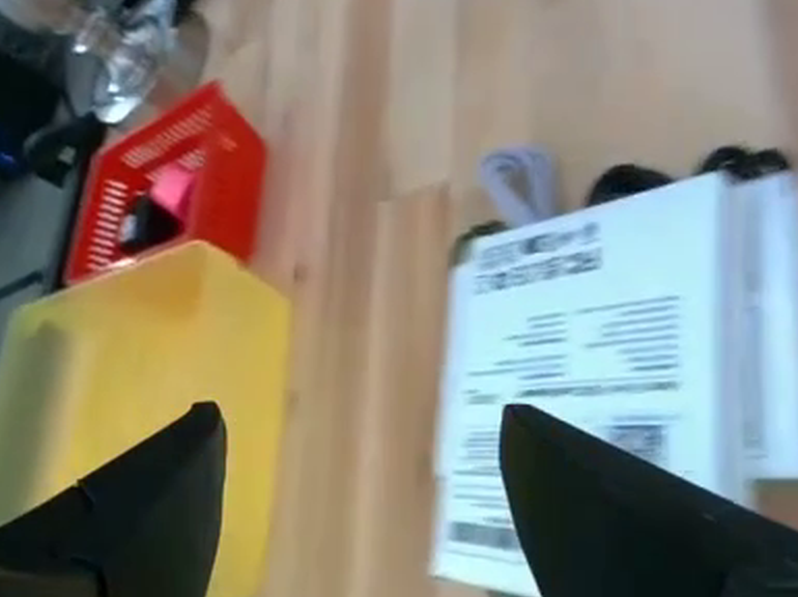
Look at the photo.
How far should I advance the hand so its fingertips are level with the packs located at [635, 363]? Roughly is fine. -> 7 cm from the fingertips.
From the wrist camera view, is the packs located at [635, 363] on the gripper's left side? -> Nope
